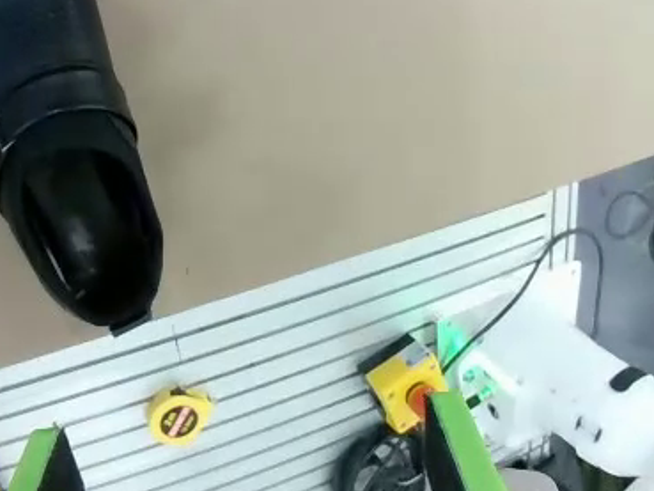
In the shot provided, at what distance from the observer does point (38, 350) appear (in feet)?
1.304

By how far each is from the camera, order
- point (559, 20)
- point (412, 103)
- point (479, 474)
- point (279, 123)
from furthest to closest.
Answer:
point (559, 20) > point (412, 103) > point (279, 123) > point (479, 474)

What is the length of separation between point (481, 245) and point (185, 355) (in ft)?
1.181

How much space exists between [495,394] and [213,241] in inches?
18.53

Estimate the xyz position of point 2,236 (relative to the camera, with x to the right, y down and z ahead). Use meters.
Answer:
(-0.198, -0.005, 0.361)

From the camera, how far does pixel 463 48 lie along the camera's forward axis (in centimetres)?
47.2

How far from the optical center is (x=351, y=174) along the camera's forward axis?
464 mm

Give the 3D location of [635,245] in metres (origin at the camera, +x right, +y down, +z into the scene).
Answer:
(1.146, 0.001, 2.210)

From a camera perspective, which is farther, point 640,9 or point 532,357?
point 532,357

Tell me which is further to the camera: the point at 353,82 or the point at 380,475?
the point at 380,475

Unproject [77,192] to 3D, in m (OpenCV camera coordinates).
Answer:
(-0.119, -0.026, 0.293)

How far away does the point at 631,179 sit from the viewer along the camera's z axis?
2067 millimetres

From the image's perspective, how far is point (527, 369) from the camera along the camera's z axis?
72.0cm

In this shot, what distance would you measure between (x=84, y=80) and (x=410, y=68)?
0.253m

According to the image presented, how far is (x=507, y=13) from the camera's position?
48.0 centimetres

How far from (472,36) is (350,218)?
0.559ft

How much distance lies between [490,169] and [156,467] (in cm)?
45.4

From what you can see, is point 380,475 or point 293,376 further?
point 380,475

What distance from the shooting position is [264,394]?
0.680 m

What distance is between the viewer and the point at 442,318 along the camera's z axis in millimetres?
749

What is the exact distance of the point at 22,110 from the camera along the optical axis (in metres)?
0.268

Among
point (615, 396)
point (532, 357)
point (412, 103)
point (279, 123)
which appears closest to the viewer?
point (279, 123)

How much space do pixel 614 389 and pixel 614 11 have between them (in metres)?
0.377
